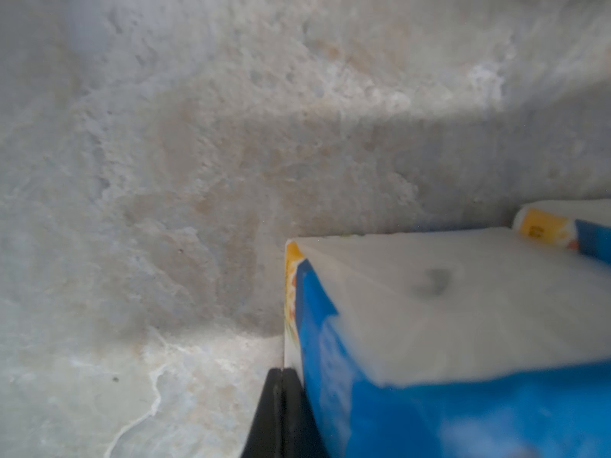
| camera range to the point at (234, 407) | 117 mm |
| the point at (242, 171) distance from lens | 86 mm |
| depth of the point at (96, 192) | 77 mm |
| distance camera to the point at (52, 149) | 71 mm |
